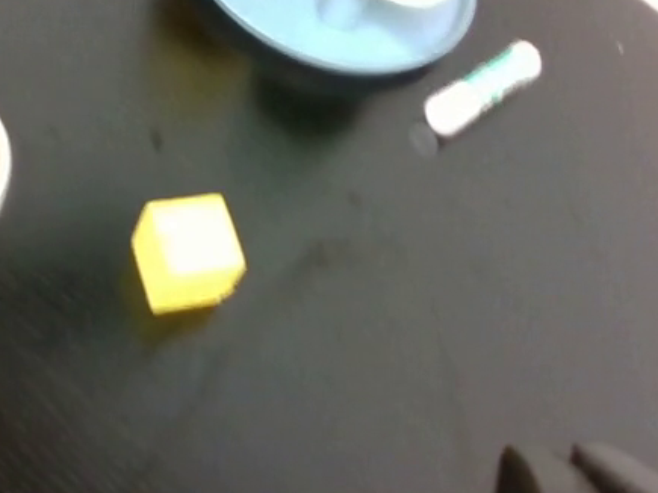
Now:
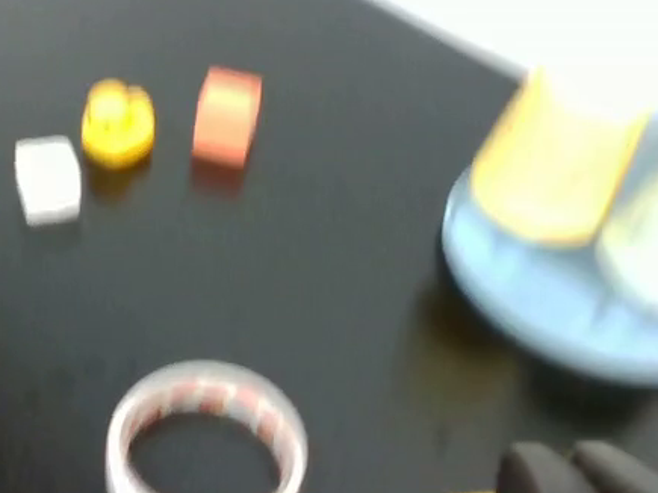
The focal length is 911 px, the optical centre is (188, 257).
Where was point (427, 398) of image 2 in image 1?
[147, 98]
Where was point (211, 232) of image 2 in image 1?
out of view
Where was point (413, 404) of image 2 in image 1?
[132, 104]
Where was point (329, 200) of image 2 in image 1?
out of view
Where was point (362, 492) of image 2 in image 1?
[74, 190]
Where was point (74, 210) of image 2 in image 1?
out of view
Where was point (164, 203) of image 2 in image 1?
out of view
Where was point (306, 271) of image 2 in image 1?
out of view
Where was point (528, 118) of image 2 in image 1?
out of view
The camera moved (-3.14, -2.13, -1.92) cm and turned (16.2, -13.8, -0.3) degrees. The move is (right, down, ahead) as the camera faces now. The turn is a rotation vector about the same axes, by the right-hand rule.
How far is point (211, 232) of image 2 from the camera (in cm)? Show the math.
In image 1: out of view, so can't triangulate
Depth by eye ≈ 51.6 cm
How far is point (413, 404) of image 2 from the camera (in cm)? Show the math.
In image 1: (132, 104)
Lens distortion: small
Corrected for the turn = (132, 104) rotated by (-16.2, 13.8, 0.3) degrees = (355, 365)
Disparity in x = 355 − 413 = -58 px
Pixels from centre = 355 − 188 = 167 px
Depth = (focal length × move right − pixels from centre × move ahead) / disparity = (911 × (-3.14) − 167 × (-1.92)) / (-58) = (-2860.54 − (-320.64)) / (-58) = -2539.9 / (-58) = 43.8 cm
